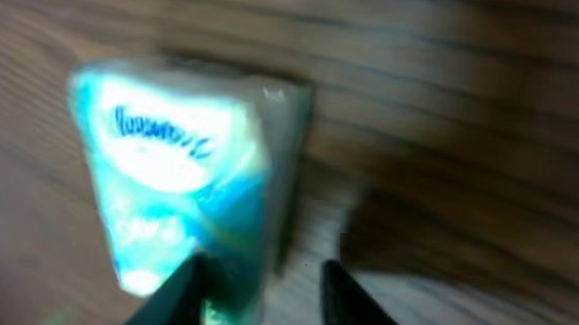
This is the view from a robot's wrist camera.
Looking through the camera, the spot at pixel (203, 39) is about 0.09 m away.
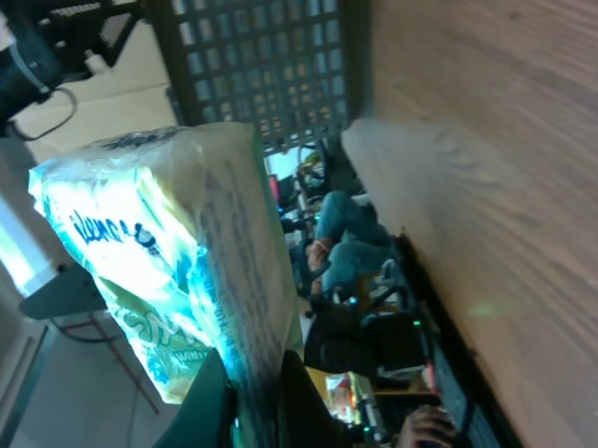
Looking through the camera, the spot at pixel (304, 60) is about 0.54 m away.
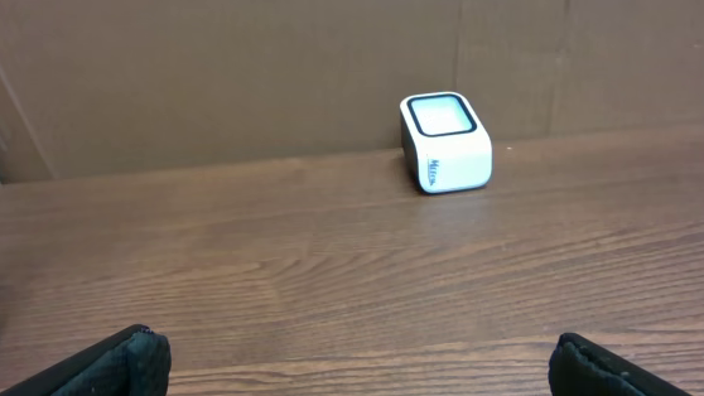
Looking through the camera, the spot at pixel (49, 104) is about 0.60 m away.
